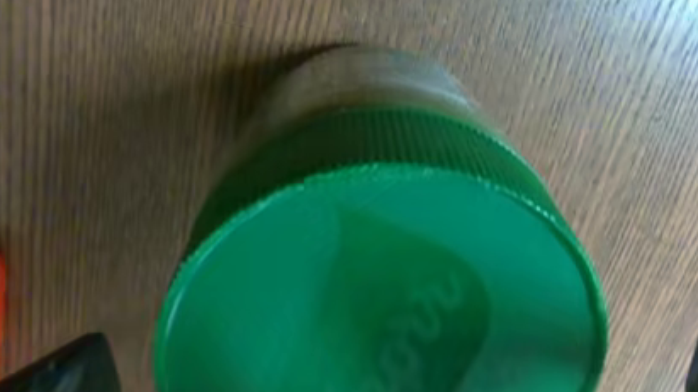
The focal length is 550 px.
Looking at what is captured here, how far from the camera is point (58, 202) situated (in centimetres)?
16.2

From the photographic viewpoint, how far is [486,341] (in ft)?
0.263

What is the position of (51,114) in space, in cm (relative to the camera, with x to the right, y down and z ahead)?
(-7.7, -2.2, 15.1)

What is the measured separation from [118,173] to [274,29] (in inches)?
2.35

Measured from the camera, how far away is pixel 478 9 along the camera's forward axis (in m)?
0.138

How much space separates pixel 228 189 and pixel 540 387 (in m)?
0.056

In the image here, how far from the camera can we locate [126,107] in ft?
0.493

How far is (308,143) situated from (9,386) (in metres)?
0.051

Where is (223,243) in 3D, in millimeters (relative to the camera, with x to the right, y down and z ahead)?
(-16, 6, 72)

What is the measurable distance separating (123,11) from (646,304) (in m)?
0.182

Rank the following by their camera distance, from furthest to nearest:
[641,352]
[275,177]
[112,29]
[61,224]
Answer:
[641,352]
[61,224]
[112,29]
[275,177]

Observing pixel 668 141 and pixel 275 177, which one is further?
pixel 668 141

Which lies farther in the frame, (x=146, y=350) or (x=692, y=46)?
(x=146, y=350)

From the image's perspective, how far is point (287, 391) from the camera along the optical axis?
0.083 metres

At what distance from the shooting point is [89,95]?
0.149m

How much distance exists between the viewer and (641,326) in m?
0.185

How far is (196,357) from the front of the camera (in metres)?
0.080

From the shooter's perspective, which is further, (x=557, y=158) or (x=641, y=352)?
(x=641, y=352)

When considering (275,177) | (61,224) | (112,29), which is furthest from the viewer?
(61,224)

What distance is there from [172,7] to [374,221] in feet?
0.315

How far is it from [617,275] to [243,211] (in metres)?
0.148

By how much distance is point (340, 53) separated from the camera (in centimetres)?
13.4

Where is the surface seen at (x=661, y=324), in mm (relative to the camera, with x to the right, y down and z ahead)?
(109, 45, 185)
